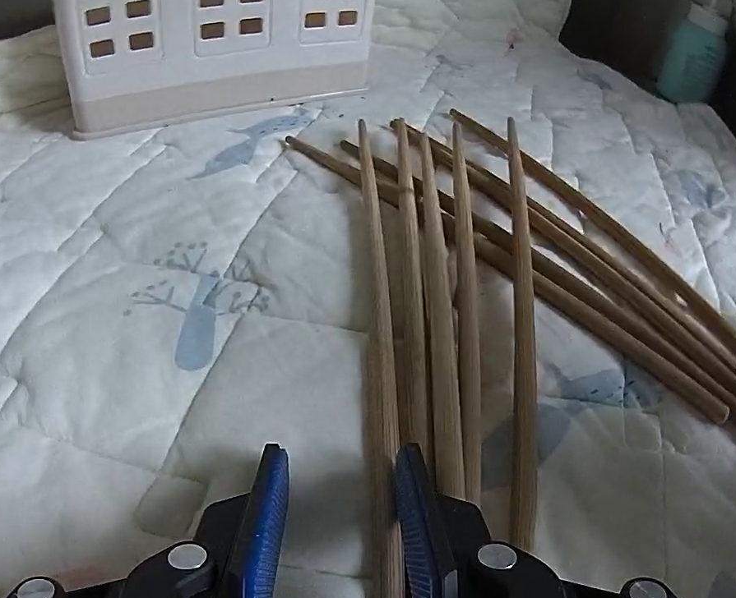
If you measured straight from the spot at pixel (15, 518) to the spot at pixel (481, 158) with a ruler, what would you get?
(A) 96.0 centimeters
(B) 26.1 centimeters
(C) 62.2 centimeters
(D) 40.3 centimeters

(B)

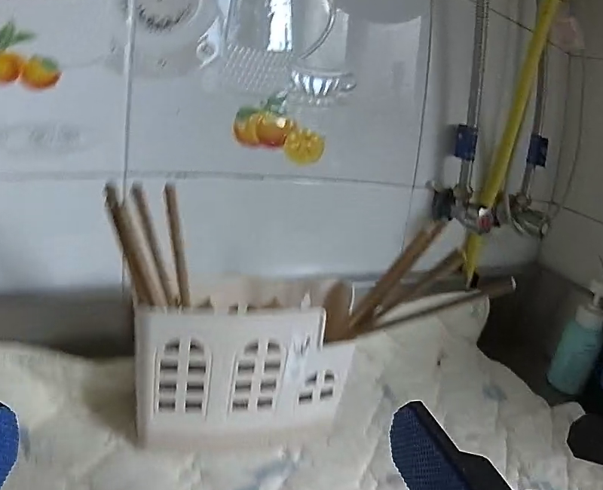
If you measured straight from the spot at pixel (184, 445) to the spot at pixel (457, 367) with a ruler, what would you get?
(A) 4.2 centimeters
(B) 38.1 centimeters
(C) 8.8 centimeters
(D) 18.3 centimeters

(B)

